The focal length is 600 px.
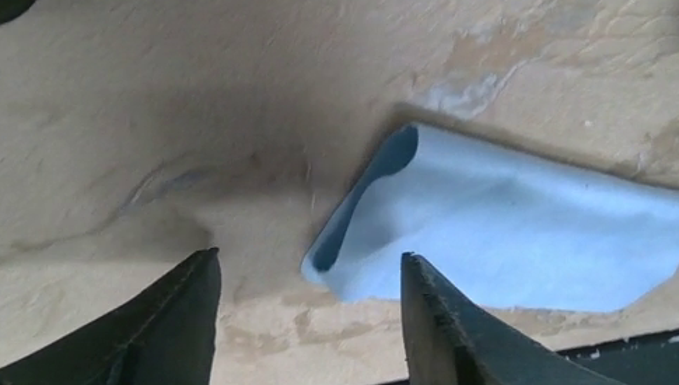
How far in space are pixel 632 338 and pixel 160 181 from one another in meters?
0.224

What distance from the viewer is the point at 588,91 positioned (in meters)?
0.141

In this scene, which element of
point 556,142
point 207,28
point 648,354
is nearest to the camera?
point 207,28

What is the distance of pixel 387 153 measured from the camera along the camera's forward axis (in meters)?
0.137

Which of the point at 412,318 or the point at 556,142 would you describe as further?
the point at 556,142

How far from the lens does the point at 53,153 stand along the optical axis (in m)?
0.118

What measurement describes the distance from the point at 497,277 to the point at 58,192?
12.9cm

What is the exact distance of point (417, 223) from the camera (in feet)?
0.514

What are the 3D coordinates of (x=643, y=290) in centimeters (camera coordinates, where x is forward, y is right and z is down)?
(22.0, 11.1, 3.6)

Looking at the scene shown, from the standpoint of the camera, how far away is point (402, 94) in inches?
5.06

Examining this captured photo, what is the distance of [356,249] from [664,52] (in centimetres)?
8.8

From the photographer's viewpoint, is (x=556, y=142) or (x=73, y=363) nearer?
(x=73, y=363)

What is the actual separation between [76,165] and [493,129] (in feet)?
0.306

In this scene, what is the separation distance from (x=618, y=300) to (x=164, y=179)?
6.83 inches

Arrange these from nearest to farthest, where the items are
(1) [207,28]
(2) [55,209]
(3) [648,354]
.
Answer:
1. (1) [207,28]
2. (2) [55,209]
3. (3) [648,354]

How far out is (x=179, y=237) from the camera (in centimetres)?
14.5

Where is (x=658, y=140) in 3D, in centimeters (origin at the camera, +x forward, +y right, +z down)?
(16.2, 8.7, -1.4)

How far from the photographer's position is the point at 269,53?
0.113 metres

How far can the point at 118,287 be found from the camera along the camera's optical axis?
0.155 metres

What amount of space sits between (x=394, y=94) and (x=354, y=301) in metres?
0.079

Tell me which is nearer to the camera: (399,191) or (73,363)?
(73,363)

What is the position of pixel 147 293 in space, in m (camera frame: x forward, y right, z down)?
(0.113, -0.036, 0.019)

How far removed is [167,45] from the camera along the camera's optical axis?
10.6cm
